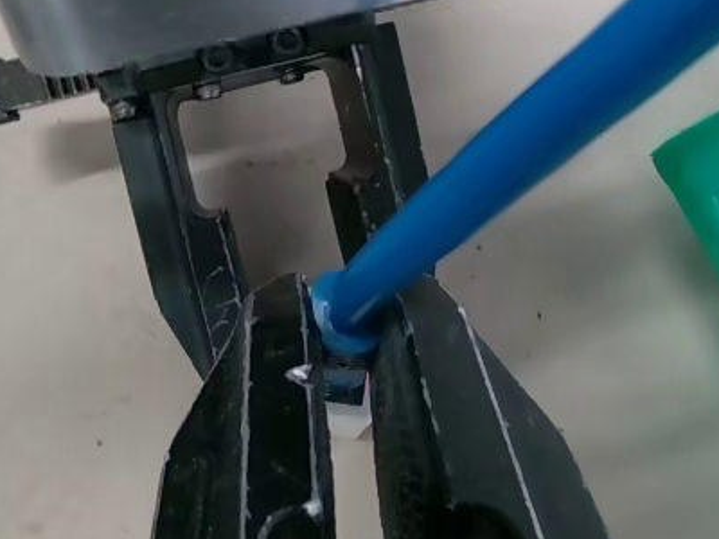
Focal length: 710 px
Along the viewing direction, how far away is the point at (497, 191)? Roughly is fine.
Roughly 67 mm from the viewpoint.
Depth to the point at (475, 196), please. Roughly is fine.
That's 69 mm.
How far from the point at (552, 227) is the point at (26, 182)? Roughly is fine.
They're about 113 mm apart.
